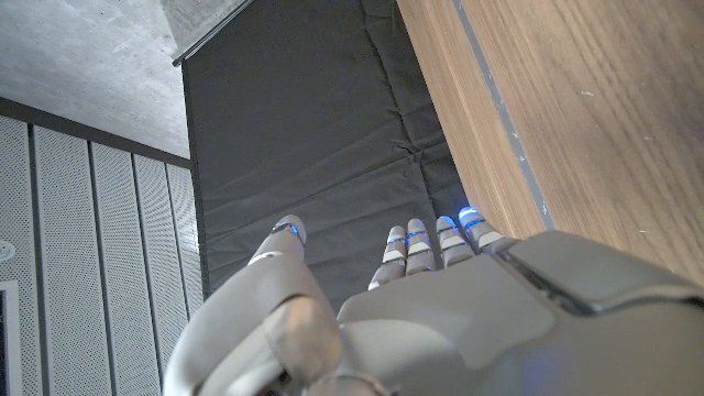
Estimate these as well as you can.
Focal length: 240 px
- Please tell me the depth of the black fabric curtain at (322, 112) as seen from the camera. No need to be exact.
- Roughly 74 cm from the viewpoint.
